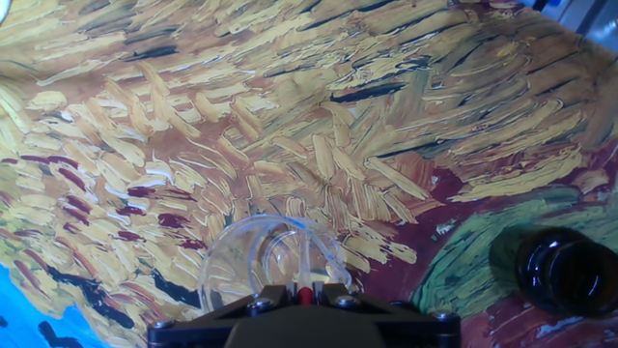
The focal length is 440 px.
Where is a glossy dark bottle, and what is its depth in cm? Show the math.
Pixel: (547, 261)
Endpoints: (552, 312), (555, 227)
Apparent span = √((555 − 552)² + (312 − 227)²) = 85 px
Actual span ≈ 5.2 cm
Depth = focal length × actual span ÷ apparent span = 440 × 5.2 ÷ 85 = 26.9 cm
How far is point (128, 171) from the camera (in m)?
0.393
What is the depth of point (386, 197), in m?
0.363
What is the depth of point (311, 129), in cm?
37.6
